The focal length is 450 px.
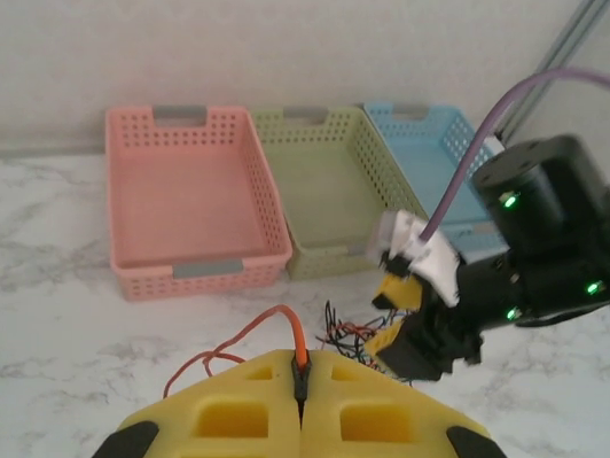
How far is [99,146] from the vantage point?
70.0cm

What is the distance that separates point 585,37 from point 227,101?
2.214 feet

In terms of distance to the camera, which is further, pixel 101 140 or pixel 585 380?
pixel 101 140

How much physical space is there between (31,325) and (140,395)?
0.15 m

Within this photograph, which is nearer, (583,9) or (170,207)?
(170,207)

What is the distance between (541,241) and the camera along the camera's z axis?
29.9cm

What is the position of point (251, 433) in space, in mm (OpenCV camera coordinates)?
(-9, 34, 74)

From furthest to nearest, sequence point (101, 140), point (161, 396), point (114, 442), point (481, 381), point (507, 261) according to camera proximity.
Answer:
point (101, 140) → point (481, 381) → point (161, 396) → point (507, 261) → point (114, 442)

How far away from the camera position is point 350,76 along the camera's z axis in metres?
0.77

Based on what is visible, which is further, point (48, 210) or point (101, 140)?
point (101, 140)

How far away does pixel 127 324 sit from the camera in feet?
1.74

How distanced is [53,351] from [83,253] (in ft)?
0.45

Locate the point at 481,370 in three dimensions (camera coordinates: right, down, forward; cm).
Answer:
(23.8, 19.1, 60.1)

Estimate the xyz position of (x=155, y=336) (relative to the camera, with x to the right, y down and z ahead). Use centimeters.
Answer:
(-17.9, 12.9, 52.8)

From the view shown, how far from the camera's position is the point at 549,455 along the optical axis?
546mm

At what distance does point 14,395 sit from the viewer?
453mm

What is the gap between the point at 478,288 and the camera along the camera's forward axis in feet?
1.14

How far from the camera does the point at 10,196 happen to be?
1.986ft

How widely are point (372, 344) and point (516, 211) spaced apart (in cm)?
17.0

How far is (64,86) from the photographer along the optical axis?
2.053 ft

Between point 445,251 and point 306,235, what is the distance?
33.1 cm

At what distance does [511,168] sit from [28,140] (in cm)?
67.0

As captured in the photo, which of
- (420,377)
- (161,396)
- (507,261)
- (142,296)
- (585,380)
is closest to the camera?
(507,261)
